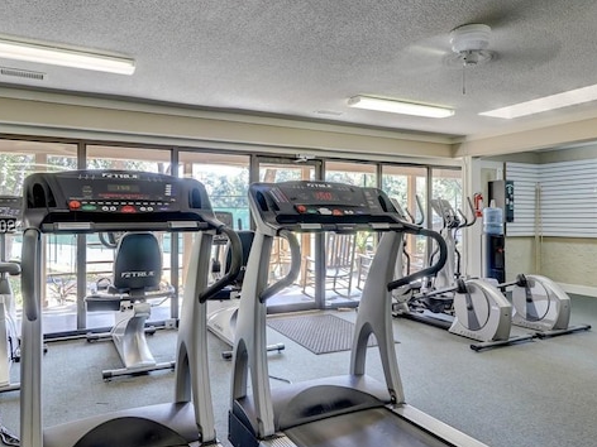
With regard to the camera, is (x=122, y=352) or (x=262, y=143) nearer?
(x=122, y=352)

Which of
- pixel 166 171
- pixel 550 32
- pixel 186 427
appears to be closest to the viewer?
pixel 186 427

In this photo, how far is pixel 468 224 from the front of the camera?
5775mm

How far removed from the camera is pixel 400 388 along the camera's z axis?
270cm

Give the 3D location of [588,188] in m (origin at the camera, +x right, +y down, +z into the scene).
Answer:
(4.79, -0.58, 7.26)

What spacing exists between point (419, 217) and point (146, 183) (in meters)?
5.75

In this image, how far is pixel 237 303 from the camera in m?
4.95

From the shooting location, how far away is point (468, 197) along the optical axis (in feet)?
22.7

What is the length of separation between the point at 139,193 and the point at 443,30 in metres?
2.22

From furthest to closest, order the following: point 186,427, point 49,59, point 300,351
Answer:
1. point 300,351
2. point 49,59
3. point 186,427

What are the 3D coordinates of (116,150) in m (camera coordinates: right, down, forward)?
(-2.06, -0.83, 5.41)

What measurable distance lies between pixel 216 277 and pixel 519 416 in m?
3.18

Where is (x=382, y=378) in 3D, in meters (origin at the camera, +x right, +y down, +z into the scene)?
(0.68, 1.25, 3.65)

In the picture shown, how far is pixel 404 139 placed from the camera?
674cm

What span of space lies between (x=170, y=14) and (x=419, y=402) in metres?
3.00

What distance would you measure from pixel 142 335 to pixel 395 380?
239 centimetres

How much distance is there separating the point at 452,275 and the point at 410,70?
2.99 m

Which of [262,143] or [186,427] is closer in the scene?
[186,427]

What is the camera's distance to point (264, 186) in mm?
2516

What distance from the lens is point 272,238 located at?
239 cm

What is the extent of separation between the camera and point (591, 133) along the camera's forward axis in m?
5.22

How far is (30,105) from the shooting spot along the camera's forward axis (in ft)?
15.4

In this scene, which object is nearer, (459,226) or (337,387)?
(337,387)
